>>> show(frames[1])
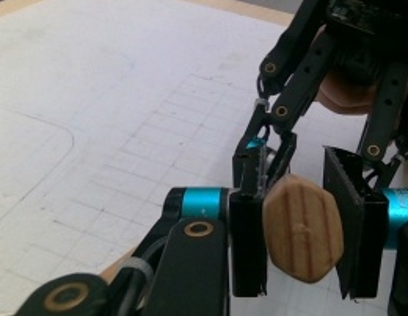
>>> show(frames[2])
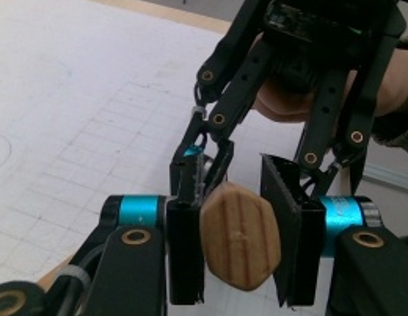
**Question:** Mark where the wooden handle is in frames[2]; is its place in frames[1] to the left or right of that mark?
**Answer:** right

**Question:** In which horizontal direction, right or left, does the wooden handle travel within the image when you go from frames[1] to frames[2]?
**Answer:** left

